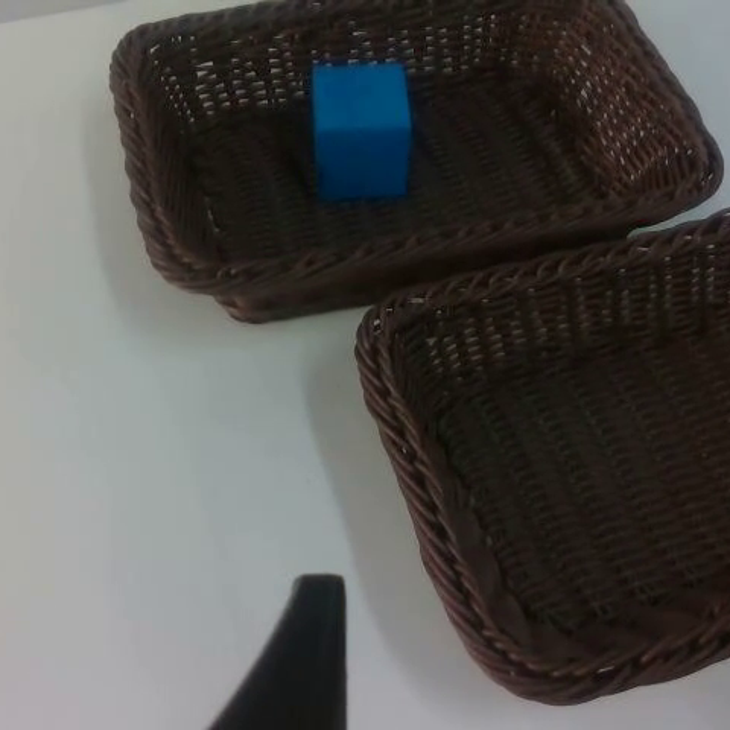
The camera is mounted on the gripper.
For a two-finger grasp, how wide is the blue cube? roughly 4.9 centimeters
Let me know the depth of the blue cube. roughly 48.4 centimeters
